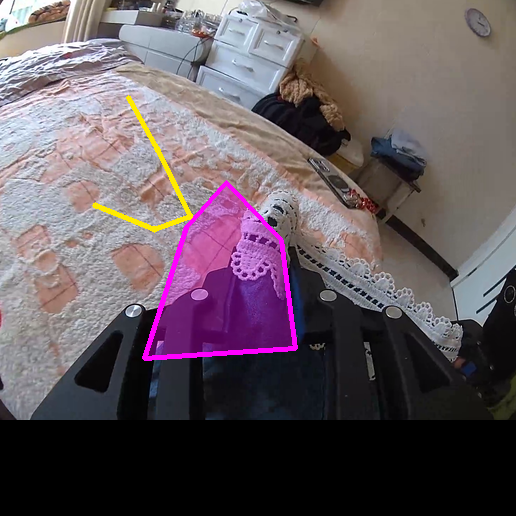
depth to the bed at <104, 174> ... 23.7 cm
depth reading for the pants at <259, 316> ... 8.4 cm
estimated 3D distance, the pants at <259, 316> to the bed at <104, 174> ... 27.3 cm
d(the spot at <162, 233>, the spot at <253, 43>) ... 122.8 cm
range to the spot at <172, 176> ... 27.9 cm
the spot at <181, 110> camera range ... 42.5 cm
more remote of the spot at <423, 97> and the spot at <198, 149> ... the spot at <423, 97>
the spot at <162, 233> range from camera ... 22.4 cm
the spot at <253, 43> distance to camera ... 97.3 cm
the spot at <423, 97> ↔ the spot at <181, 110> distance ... 147.9 cm
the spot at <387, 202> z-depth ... 128.7 cm
